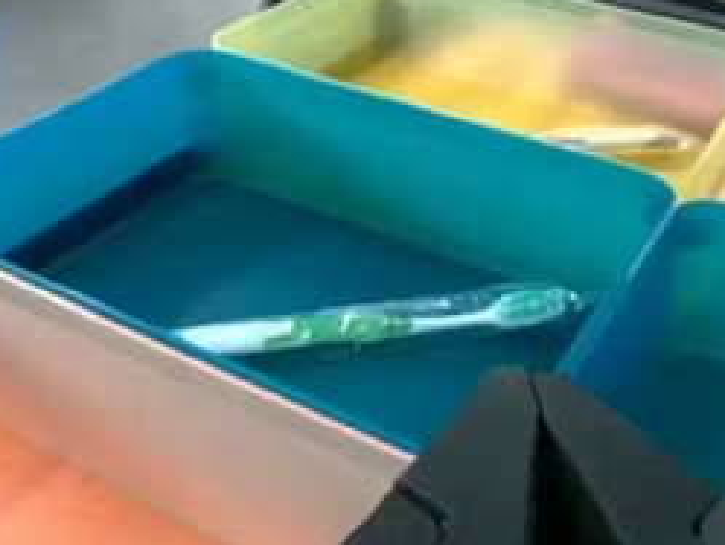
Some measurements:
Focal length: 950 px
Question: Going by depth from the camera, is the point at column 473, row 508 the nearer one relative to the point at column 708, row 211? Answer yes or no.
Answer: Yes.

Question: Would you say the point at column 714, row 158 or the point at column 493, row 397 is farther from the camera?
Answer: point at column 714, row 158

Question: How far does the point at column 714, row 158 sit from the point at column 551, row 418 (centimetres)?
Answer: 37.4

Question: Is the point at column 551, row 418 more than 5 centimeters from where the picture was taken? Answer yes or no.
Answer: Yes.

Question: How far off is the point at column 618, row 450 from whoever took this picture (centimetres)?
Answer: 8.1

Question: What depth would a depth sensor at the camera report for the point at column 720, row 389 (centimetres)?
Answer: 37.0

